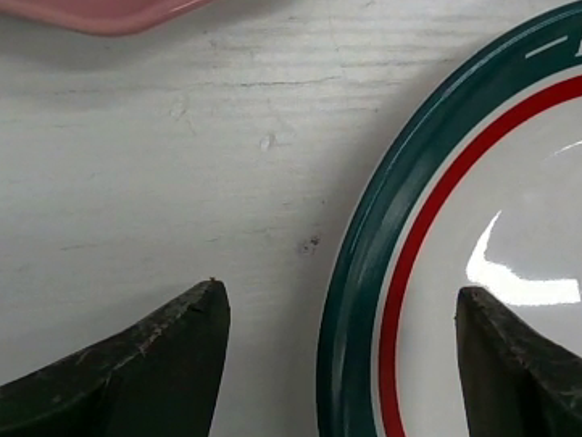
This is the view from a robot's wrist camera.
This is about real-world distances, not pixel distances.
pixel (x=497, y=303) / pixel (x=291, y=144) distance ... 7 cm.
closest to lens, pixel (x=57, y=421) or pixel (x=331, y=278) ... Pixel (x=57, y=421).
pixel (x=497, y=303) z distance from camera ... 12 cm.
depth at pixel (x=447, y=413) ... 17 cm.
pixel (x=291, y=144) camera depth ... 17 cm.
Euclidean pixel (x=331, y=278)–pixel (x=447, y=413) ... 6 cm.
